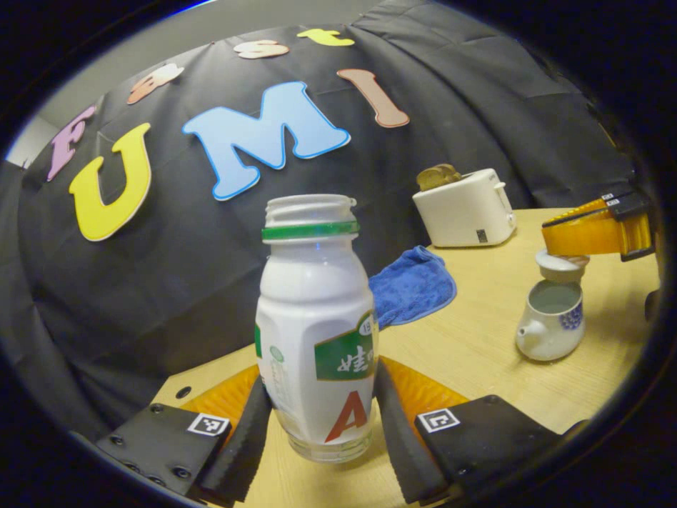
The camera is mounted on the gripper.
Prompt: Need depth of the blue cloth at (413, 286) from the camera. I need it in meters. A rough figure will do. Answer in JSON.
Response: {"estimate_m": 0.39}

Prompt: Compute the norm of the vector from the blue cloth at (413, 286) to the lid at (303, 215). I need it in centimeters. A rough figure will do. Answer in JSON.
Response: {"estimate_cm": 37}

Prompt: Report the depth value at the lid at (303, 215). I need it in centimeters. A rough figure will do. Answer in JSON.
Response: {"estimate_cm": 9}

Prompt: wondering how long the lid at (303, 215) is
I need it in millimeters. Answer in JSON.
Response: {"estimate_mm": 35}

